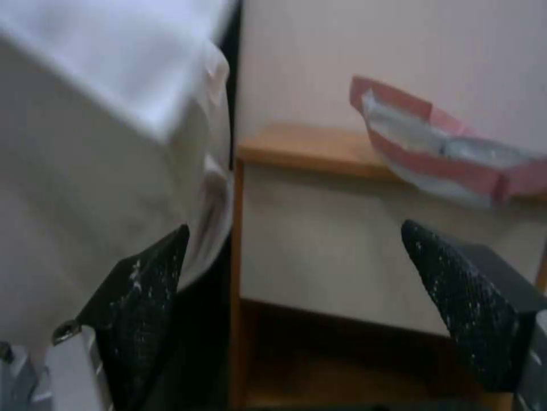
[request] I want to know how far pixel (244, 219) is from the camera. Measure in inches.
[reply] about 14.9 in
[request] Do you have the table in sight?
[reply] yes
